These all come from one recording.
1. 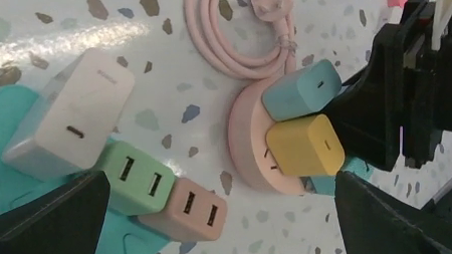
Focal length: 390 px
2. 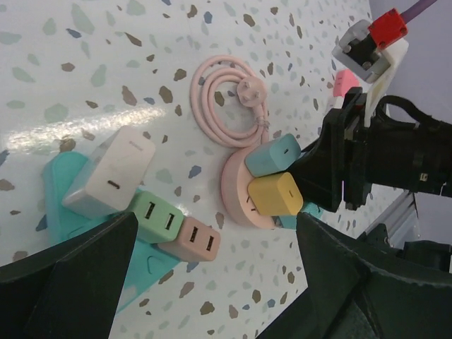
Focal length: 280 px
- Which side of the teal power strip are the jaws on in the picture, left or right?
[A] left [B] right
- B
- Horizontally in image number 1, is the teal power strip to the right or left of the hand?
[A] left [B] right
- A
